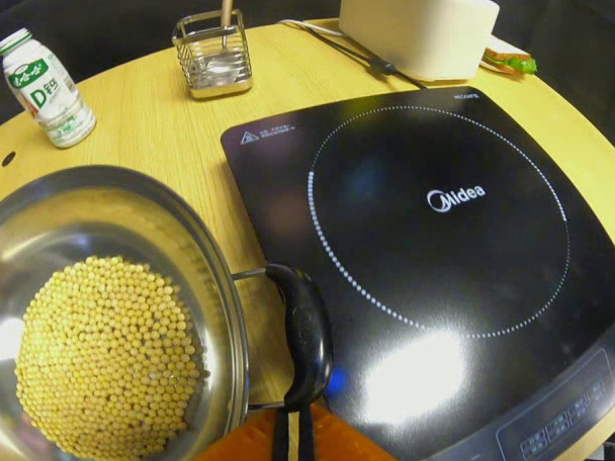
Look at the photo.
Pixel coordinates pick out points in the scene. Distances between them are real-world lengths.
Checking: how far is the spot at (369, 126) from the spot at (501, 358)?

19.6cm

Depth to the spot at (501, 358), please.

14.5cm

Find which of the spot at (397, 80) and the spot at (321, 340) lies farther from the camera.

the spot at (397, 80)

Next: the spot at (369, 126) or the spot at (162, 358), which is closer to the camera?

the spot at (162, 358)

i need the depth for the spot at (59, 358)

17.5cm

